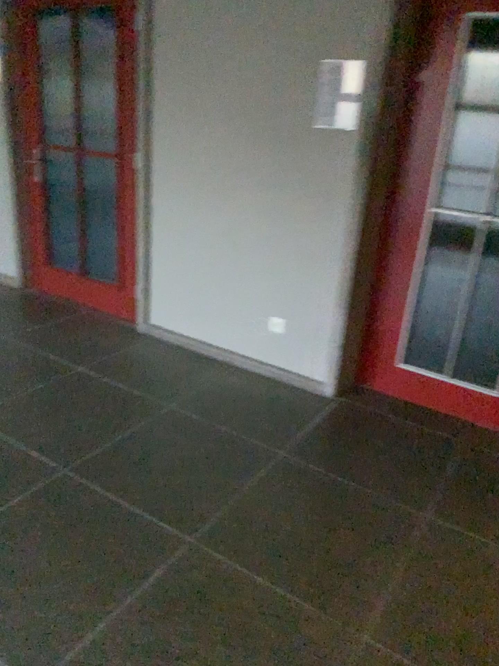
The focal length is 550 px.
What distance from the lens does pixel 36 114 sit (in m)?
3.91

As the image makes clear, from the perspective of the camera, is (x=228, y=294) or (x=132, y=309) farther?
(x=132, y=309)

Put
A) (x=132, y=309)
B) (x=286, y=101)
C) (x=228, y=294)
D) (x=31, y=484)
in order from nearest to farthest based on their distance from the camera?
(x=31, y=484) → (x=286, y=101) → (x=228, y=294) → (x=132, y=309)

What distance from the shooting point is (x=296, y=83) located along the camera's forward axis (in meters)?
2.76

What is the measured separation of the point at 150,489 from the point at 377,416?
1.31 m

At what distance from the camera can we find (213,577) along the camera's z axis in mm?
1853

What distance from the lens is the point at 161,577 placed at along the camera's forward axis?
182 centimetres

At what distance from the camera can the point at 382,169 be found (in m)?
2.83

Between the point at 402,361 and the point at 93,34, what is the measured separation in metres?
2.69

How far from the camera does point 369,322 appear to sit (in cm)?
310

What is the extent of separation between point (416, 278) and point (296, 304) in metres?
0.67

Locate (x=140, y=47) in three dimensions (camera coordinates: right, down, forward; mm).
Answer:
(-620, -1598, 3164)

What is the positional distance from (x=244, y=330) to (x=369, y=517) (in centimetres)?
146

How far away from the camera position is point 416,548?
6.73 ft

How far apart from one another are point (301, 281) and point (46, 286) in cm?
218

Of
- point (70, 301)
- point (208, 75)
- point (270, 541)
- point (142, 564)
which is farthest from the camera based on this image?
point (70, 301)

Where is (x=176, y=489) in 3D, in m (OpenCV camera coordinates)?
(-0.30, 0.67, 2.27)

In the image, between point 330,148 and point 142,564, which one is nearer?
point 142,564

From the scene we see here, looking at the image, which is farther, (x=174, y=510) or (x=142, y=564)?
(x=174, y=510)

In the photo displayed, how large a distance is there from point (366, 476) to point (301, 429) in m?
0.44

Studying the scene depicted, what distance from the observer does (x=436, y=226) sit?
9.50ft

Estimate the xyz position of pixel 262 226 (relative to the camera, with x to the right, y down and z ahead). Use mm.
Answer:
(78, -556, 3092)

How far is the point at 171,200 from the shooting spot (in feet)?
11.2
